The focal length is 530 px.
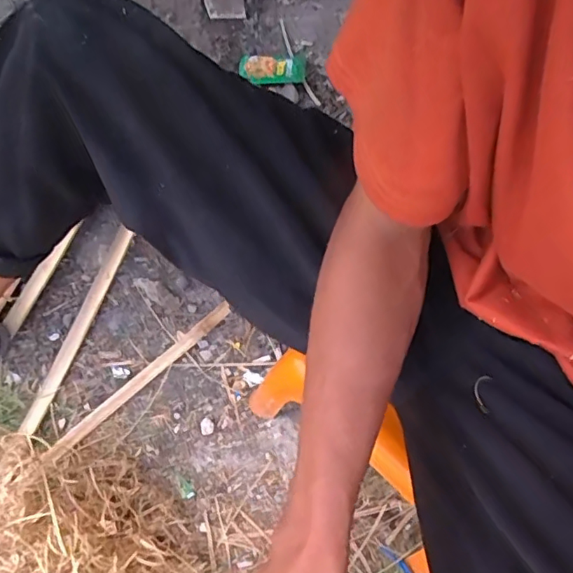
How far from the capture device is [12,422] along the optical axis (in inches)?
26.52

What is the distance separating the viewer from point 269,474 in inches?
26.04

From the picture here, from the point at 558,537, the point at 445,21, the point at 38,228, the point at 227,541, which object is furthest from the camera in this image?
the point at 227,541

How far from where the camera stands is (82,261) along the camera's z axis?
2.608 feet

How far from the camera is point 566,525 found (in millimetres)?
314

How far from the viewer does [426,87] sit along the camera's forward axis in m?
0.262

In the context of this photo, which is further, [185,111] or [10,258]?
[10,258]

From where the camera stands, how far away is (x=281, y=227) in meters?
0.451

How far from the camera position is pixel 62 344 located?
72.3 cm

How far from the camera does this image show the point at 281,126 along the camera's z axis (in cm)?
45.4

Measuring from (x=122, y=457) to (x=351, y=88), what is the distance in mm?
543

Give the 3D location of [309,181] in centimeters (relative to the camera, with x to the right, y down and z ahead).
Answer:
(2.0, -9.1, 45.7)

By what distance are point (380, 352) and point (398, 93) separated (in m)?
0.155

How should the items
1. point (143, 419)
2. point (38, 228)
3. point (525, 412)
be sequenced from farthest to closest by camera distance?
1. point (143, 419)
2. point (38, 228)
3. point (525, 412)

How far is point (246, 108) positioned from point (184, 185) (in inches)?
3.34

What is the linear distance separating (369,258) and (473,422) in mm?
143

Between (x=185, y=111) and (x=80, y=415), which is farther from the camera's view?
(x=80, y=415)

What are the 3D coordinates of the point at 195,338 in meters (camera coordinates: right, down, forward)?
(-0.129, 0.074, 0.736)

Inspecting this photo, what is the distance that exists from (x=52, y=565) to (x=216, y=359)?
31.6 centimetres

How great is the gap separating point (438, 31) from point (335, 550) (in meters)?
0.273

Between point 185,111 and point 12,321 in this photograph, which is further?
point 12,321

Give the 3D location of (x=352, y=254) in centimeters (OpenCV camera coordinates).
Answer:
(4.4, -2.1, 34.7)

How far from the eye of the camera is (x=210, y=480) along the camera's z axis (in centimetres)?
66.0
